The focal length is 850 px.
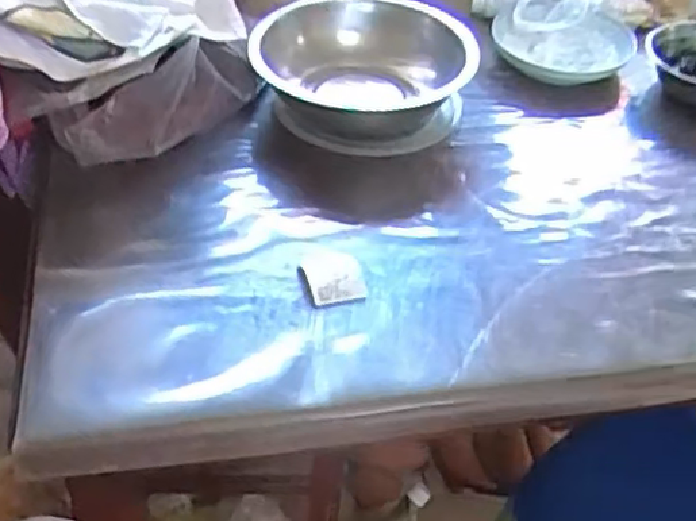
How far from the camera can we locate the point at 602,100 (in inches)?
45.38

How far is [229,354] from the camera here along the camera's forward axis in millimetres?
780

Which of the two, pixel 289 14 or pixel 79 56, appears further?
pixel 289 14

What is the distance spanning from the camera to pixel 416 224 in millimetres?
961

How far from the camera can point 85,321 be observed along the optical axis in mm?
840

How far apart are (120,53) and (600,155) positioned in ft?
1.925

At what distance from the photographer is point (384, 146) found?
1.057 meters

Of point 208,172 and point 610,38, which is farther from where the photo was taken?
point 610,38

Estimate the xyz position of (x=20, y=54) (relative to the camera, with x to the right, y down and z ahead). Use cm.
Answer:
(-36.2, -22.6, 93.5)

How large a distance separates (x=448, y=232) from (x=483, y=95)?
311 mm

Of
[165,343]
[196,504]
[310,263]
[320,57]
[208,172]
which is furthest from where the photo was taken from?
[196,504]

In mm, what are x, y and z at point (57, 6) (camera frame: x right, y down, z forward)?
(-318, -277, 930)

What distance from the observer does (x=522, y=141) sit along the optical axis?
1072 millimetres

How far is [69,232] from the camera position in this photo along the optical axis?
3.232ft

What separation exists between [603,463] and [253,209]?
0.549 metres

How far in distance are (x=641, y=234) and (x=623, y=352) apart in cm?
20.0

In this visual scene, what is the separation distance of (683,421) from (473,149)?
449 mm

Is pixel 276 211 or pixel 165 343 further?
pixel 276 211

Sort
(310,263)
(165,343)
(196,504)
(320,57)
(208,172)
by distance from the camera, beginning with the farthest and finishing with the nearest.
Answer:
(196,504)
(320,57)
(208,172)
(310,263)
(165,343)

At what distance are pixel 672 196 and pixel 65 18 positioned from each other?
720 mm

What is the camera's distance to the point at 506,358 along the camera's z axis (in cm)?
79.9

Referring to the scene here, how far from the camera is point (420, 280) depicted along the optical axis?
888 mm

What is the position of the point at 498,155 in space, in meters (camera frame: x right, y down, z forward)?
(0.182, -0.126, 1.059)
